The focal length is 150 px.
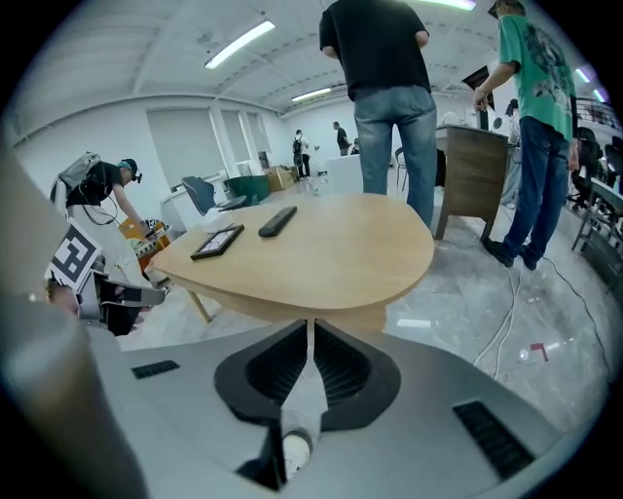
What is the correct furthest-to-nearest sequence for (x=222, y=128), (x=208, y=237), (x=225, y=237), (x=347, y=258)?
(x=222, y=128) > (x=208, y=237) > (x=225, y=237) > (x=347, y=258)

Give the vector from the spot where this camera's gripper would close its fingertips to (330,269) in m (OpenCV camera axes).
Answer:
(0.037, -0.022, 0.108)

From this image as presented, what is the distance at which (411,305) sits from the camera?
54.8 cm

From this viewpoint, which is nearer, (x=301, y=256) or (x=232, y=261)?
(x=301, y=256)

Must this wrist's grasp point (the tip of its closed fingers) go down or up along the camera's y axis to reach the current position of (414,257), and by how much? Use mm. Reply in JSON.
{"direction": "up", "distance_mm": 39}

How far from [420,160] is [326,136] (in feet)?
16.951

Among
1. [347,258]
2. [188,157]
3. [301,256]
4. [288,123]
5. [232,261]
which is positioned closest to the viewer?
[347,258]

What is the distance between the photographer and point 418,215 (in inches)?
11.49

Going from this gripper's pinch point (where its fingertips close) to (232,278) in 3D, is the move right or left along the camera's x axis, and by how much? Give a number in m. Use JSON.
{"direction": "left", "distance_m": 0.135}

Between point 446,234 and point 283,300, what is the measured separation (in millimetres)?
1285

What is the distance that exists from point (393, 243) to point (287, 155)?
587.2cm

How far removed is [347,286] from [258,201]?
3.103m

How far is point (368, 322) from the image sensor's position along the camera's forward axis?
0.557ft

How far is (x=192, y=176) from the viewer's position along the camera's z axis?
1177 millimetres

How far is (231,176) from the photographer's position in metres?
3.156

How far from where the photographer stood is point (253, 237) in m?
0.373

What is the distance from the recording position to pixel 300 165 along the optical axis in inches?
179.51

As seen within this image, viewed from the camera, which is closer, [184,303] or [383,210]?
[383,210]

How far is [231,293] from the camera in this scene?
0.220 meters

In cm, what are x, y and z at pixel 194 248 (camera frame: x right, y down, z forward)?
(-39.4, -0.1, 42.4)

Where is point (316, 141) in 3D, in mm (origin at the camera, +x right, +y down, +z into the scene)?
(246, -3802, 4566)

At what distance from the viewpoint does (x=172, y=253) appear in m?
0.441

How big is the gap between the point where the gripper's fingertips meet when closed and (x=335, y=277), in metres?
0.103

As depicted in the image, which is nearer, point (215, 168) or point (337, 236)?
point (337, 236)

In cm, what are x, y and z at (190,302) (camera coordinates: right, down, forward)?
(-84.6, 38.4, 83.4)

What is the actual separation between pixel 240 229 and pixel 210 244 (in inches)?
3.97

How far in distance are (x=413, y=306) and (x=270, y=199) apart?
3.170 meters
